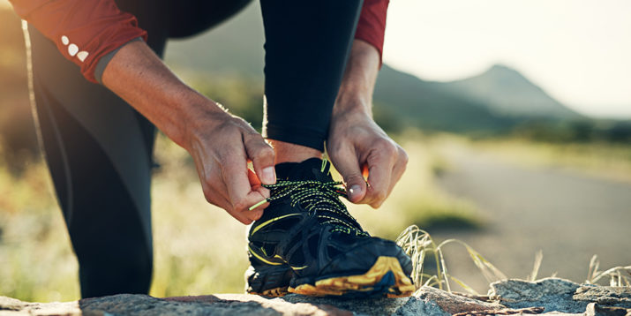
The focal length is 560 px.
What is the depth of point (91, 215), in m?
0.873
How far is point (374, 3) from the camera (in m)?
0.881
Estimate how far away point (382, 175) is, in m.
0.733
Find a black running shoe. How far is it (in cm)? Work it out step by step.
Location: (320, 243)
Opposite edges: (266, 209), (410, 294)
Span in the image = sqrt((410 - 266)^2 + (294 - 209)^2) = 167 px
Physical span ≈ 20.0 cm
Distance from the camera = focal length * physical span / span in the image = 560 * 20.0 / 167 = 67.1 cm
